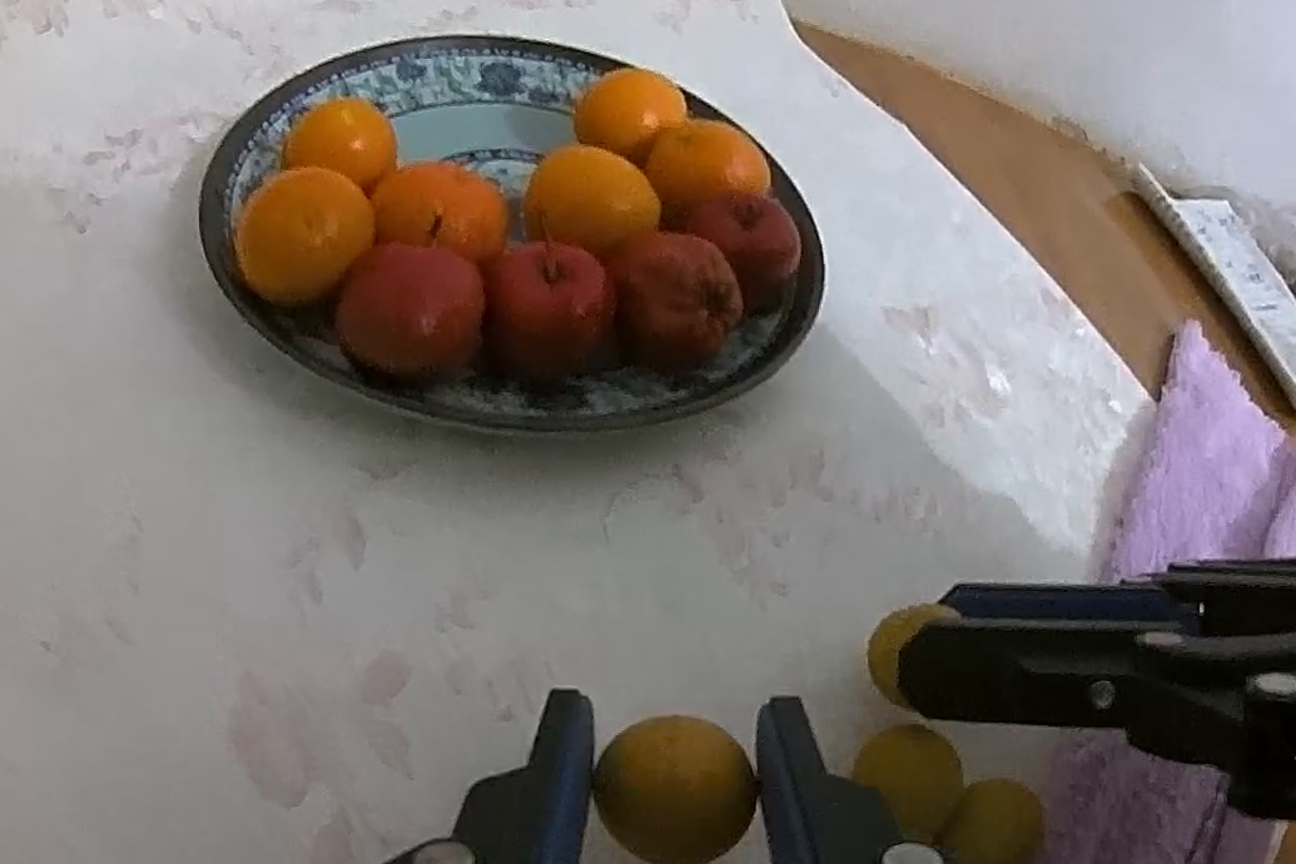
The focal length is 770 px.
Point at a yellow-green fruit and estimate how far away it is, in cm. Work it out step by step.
Location: (674, 785)
Endpoints: (604, 826), (746, 755)
Span in pixels = sqrt((746 - 604)**2 + (826 - 755)**2) = 159 px
Actual span ~ 2.5 cm
Distance = focal length * actual span / span in pixels = 770 * 2.5 / 159 = 12.1 cm
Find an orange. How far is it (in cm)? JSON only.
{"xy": [306, 226], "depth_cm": 14.1}
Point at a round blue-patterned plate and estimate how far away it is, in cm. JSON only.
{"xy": [480, 100], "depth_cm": 23.1}
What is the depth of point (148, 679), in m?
0.123
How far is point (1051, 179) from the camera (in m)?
0.378
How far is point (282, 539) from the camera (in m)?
0.146
